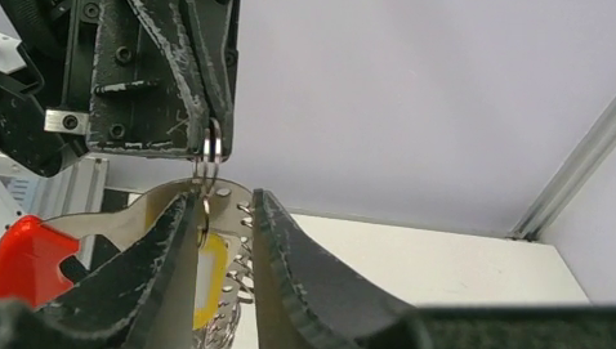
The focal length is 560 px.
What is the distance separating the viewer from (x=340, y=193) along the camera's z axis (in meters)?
0.908

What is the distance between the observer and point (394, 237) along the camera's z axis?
2.885ft

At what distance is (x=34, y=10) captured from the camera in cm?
27.3

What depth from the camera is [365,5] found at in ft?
2.313

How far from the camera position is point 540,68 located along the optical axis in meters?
0.813

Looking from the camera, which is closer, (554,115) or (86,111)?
(86,111)

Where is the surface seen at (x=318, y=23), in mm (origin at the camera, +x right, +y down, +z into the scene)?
(12, -194, 712)

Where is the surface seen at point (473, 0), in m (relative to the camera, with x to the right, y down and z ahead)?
(0.207, -0.222, 0.728)

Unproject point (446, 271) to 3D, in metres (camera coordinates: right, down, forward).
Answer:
(0.198, 0.140, 0.860)

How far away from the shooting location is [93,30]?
0.214 meters

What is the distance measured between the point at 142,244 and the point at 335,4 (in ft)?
2.101

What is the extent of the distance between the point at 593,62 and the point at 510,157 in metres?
0.179

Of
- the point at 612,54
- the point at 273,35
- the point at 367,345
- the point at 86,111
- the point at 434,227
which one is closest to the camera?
the point at 367,345

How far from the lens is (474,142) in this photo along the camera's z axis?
2.896 ft

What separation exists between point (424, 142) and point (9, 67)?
0.647 meters

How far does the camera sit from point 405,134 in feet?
2.794

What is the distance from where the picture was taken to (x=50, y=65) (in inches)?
12.03

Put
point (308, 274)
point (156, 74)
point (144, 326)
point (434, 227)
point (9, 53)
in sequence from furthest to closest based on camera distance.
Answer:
1. point (434, 227)
2. point (9, 53)
3. point (156, 74)
4. point (308, 274)
5. point (144, 326)

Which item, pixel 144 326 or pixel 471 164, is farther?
pixel 471 164

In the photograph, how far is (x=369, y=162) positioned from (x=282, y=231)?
2.521 ft

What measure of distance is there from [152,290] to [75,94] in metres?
0.166

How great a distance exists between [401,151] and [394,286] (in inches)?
8.00

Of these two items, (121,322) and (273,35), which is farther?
(273,35)
